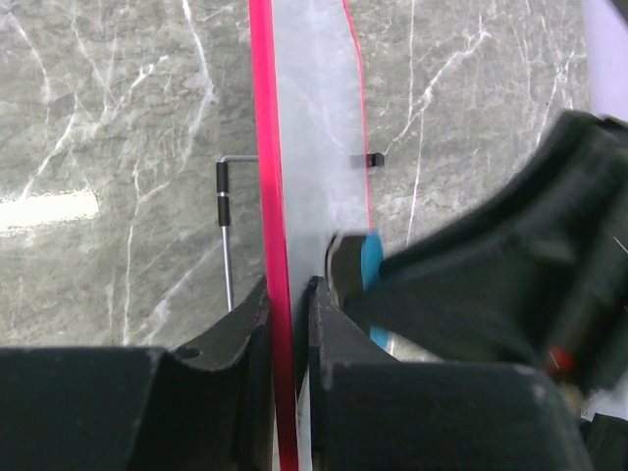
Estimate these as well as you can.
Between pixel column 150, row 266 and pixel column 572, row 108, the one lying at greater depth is pixel column 572, row 108.
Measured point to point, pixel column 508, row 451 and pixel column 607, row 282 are 12 centimeters apart.
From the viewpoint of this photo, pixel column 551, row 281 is 13 centimeters away.
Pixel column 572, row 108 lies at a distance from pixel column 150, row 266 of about 66 centimeters.
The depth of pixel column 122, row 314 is 31 centimeters.
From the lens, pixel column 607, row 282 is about 12 centimeters away.
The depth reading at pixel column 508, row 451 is 3 centimeters.
